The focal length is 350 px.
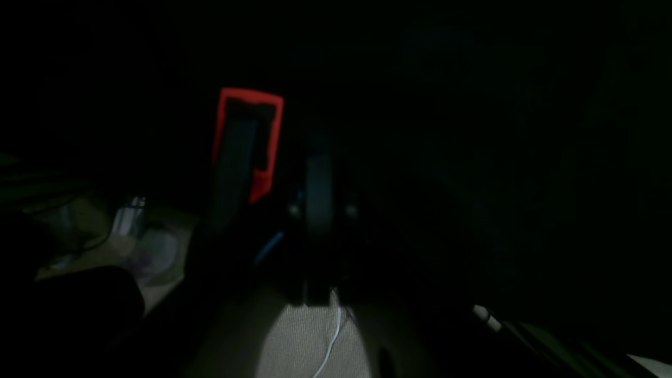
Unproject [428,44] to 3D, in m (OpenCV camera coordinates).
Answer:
(0.042, -0.066, 0.163)

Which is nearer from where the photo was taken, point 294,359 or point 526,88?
point 526,88

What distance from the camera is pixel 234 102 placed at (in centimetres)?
15.1

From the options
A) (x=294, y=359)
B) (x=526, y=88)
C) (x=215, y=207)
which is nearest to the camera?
(x=215, y=207)

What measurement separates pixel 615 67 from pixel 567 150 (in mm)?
43

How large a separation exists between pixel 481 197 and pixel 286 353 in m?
0.979

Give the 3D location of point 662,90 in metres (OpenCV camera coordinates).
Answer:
(0.152, -0.046, 0.170)

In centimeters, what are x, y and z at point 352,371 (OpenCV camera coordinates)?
(4.6, 52.8, 99.8)

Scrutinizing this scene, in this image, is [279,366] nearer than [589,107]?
No

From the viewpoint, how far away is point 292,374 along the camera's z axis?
100.3 cm

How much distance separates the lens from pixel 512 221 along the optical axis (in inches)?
6.84

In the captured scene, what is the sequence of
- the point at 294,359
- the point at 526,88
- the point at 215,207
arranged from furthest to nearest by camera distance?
the point at 294,359, the point at 526,88, the point at 215,207

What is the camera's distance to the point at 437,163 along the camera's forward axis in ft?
0.554

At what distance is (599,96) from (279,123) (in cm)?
14.9

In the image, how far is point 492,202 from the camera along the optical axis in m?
0.172

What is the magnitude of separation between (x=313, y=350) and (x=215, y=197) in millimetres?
985

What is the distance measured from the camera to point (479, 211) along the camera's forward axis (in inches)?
6.78

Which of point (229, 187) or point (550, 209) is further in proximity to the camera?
point (550, 209)

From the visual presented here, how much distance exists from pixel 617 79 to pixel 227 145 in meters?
0.179

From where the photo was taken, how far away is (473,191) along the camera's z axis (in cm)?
17.1

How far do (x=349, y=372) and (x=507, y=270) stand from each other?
0.958 m

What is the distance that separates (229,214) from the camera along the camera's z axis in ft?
0.418

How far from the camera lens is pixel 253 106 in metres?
0.152
